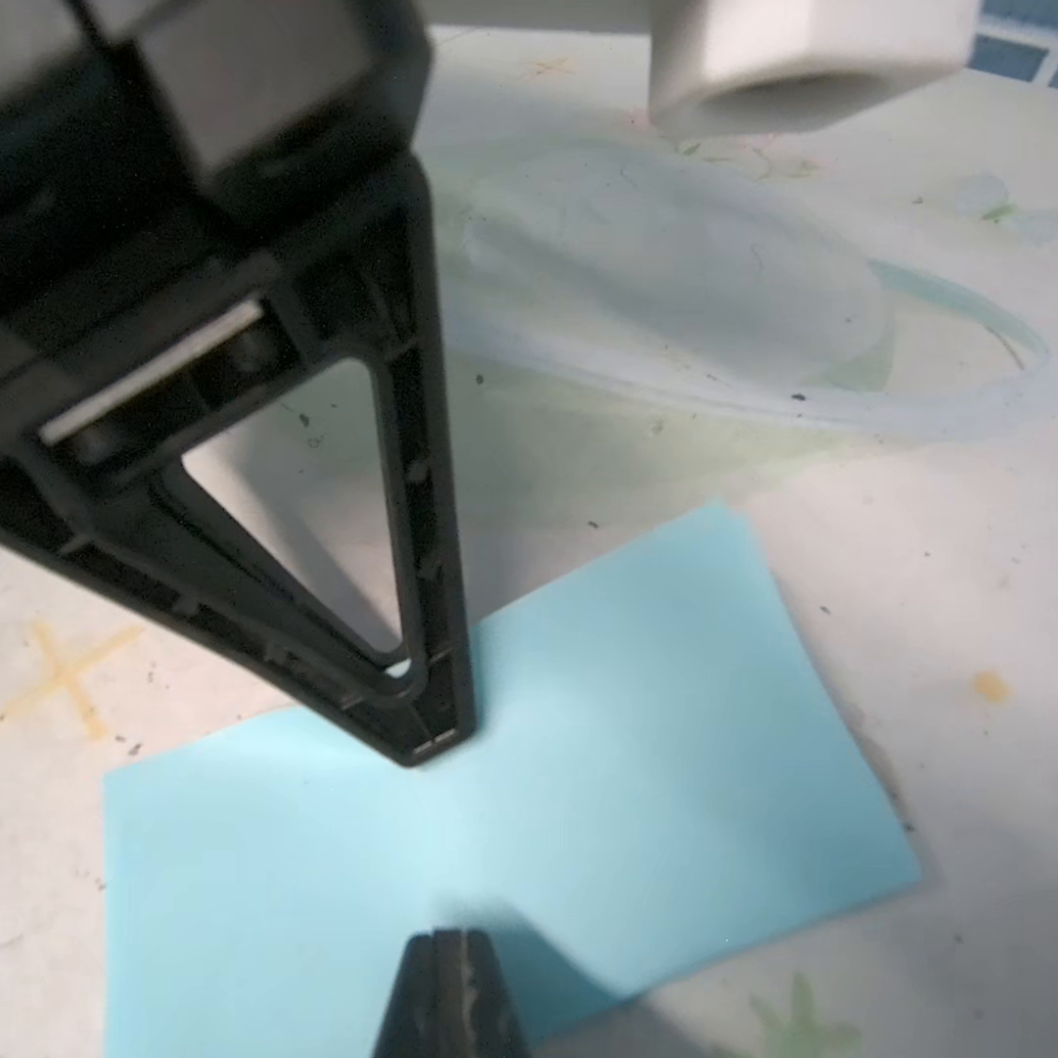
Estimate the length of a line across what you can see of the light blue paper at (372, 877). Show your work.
Physical span ~ 12.8 cm
Edge pixels: (109, 987), (824, 689)
Span in pixels = sqrt((824 - 109)**2 + (987 - 689)**2) = 775 px
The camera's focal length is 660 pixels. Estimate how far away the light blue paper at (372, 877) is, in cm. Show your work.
Distance = focal length * physical span / span in pixels = 660 * 12.8 / 775 = 10.9 cm
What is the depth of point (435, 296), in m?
0.072
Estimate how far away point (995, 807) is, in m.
0.113
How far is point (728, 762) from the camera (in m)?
0.114
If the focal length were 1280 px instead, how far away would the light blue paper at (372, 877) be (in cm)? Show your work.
Distance = focal length * physical span / span in pixels = 1280 * 12.8 / 775 = 21.1 cm
